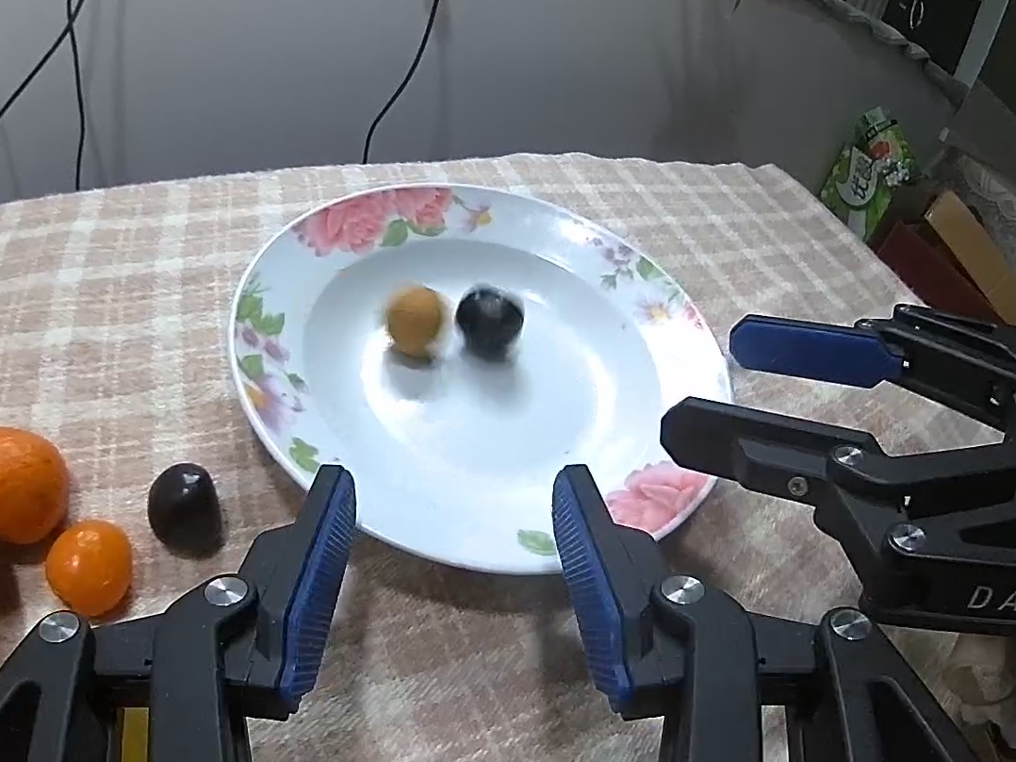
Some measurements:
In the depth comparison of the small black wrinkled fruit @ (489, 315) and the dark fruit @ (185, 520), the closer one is the dark fruit.
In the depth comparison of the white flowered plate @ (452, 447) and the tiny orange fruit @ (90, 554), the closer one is the tiny orange fruit.
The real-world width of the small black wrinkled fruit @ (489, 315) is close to 2.5 centimeters.
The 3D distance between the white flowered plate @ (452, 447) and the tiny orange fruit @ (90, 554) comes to 12.0 centimeters.
